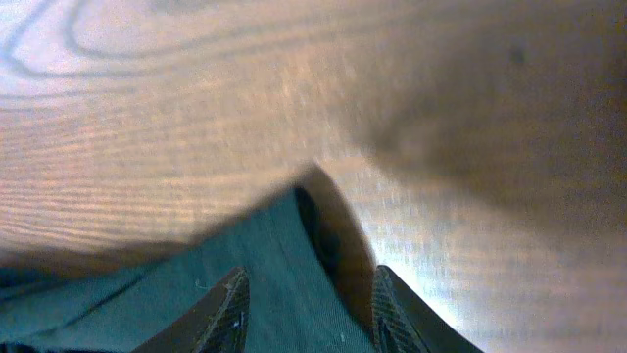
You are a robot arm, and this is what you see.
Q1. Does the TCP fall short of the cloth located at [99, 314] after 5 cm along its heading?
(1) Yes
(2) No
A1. 1

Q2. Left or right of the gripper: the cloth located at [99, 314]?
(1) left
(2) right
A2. 1

